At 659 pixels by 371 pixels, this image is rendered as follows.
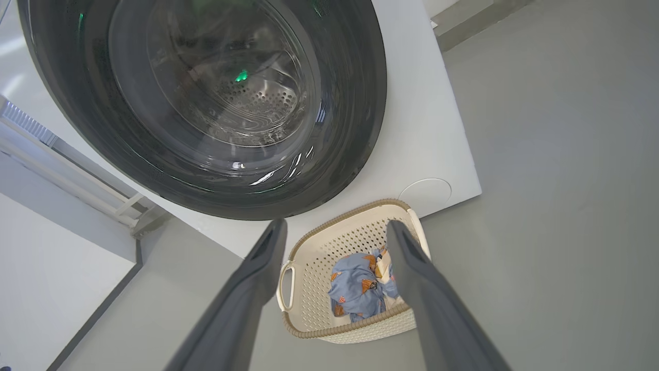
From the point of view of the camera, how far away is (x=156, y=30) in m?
0.347

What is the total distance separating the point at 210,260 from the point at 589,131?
1165 mm

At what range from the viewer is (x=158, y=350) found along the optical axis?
81.7 centimetres

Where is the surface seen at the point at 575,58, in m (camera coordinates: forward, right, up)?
(0.613, 0.622, 0.315)

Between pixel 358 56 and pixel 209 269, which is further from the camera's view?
pixel 209 269

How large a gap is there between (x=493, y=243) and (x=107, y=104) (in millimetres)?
674

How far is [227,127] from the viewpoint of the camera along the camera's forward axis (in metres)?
0.465

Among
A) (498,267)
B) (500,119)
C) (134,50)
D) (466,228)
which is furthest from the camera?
(500,119)

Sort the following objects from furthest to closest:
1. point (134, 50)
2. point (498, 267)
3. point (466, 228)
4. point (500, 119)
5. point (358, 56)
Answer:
point (500, 119)
point (466, 228)
point (498, 267)
point (134, 50)
point (358, 56)

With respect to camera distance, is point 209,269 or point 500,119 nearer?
point 500,119

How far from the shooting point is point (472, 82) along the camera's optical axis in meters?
0.787

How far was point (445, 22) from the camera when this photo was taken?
1.012m

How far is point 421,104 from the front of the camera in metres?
0.383

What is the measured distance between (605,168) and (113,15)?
0.788 metres

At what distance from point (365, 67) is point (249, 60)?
19.3cm

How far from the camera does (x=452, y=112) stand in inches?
15.42

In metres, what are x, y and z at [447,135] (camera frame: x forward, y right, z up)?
(0.420, 0.195, 0.079)

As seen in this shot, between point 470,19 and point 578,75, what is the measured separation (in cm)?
50.7

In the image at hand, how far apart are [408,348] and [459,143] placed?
0.356 metres

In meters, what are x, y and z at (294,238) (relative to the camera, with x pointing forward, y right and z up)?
(0.593, -0.078, -0.127)

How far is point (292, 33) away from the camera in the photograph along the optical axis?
337 millimetres

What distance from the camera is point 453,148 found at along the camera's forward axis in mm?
437

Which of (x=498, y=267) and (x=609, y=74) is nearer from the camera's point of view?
(x=498, y=267)
